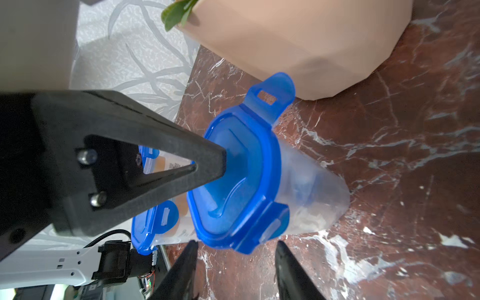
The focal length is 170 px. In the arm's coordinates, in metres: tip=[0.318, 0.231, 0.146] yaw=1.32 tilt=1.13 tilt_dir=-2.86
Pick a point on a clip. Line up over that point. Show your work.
Clip: pixel (275, 225)
Going straight down, the gripper lands at: (235, 247)
Error right in the image ~ 0.023 m
Error up in the image ~ 0.010 m
Image right, in the arm's axes = (cos(yaw), sin(yaw)) = (cos(1.32), sin(1.32)) = (0.248, 0.969)
Image up, in the arm's axes = (-sin(yaw), cos(yaw)) = (-0.969, 0.248)
Move = error right * image right + error up * image up = 0.023 * (0.248, 0.969) + 0.010 * (-0.969, 0.248) = (-0.004, 0.025) m
Goal = tip + move = (0.318, 0.231) + (-0.004, 0.025) = (0.314, 0.256) m
Length of the move = sqrt((-0.004)**2 + 0.025**2) = 0.025 m
Lined up to begin with (within 0.02 m)? 0.025 >= 0.02, so no
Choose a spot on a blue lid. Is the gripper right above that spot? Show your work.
Blue lid: pixel (234, 169)
Going straight down, the gripper lands at: (235, 247)
Error right in the image ~ 0.007 m
Error up in the image ~ 0.039 m
Image right, in the arm's axes = (cos(yaw), sin(yaw)) = (cos(1.32), sin(1.32)) = (0.248, 0.969)
Image up, in the arm's axes = (-sin(yaw), cos(yaw)) = (-0.969, 0.248)
Move = error right * image right + error up * image up = 0.007 * (0.248, 0.969) + 0.039 * (-0.969, 0.248) = (-0.036, 0.016) m
Goal = tip + move = (0.318, 0.231) + (-0.036, 0.016) = (0.282, 0.247) m
Length of the move = sqrt((-0.036)**2 + 0.016**2) = 0.039 m
Lined up (within 0.02 m)? 0.039 >= 0.02, so no
